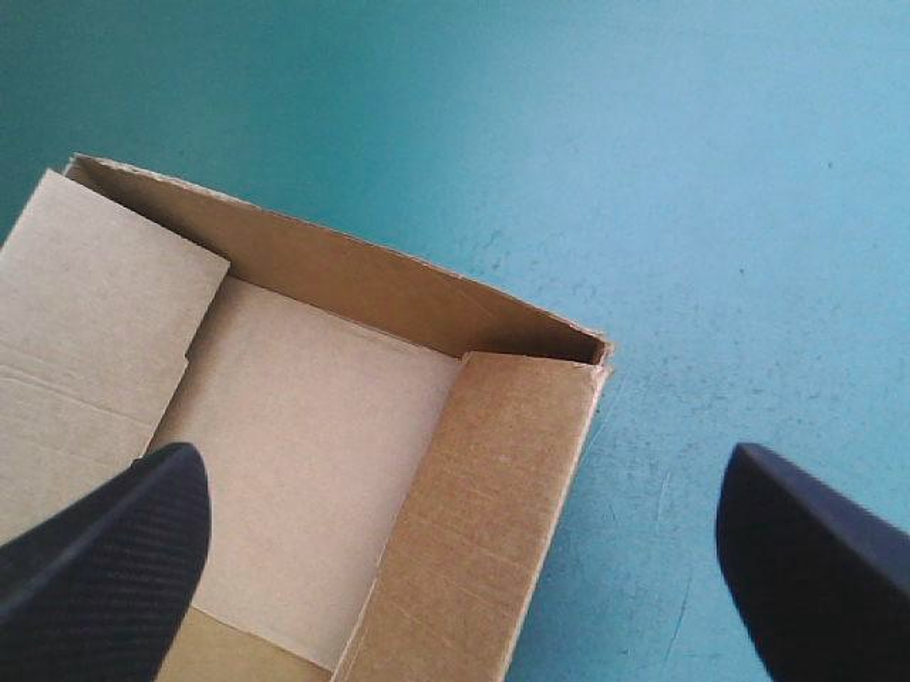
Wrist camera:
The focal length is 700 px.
How far must the arm move sideways so the gripper is aligned with the box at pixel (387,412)?
4.0 cm left.

Approach-axis distance from fingertips to the box, please.
25.2 cm.

